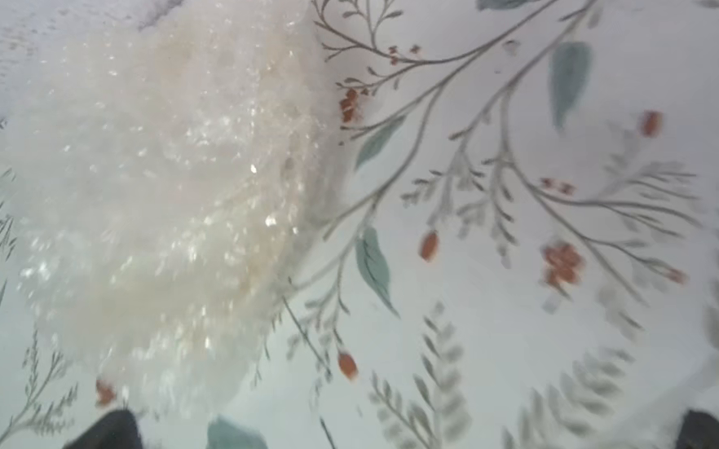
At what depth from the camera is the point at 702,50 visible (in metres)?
0.159

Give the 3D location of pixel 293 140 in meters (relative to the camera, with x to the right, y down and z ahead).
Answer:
(-0.026, -0.032, 0.219)

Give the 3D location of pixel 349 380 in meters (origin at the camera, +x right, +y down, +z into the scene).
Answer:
(-0.003, 0.051, 0.210)

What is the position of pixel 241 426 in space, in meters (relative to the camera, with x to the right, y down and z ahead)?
(-0.045, 0.071, 0.233)

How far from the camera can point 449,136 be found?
20.4 cm

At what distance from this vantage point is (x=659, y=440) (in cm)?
15.3

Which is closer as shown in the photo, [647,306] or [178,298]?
[647,306]

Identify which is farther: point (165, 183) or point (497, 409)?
point (165, 183)

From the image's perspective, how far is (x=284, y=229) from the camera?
0.221 metres

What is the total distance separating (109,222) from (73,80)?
0.200 ft

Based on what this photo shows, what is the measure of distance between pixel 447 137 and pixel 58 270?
0.519 ft

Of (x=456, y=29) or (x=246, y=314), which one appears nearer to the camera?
(x=456, y=29)

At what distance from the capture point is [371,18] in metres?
0.235

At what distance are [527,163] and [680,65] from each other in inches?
2.25

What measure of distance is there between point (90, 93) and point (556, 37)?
188 mm

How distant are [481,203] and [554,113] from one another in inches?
1.54

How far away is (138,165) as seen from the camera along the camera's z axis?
22.3 cm

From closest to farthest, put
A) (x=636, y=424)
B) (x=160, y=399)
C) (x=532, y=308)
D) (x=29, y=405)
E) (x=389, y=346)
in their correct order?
(x=636, y=424) → (x=532, y=308) → (x=389, y=346) → (x=160, y=399) → (x=29, y=405)

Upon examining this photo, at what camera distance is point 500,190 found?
0.190 meters

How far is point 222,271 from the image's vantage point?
0.221 meters

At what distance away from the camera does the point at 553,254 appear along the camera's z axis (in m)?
0.176

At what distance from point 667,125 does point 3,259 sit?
14.30 inches

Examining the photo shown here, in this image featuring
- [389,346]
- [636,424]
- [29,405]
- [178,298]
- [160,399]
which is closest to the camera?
[636,424]
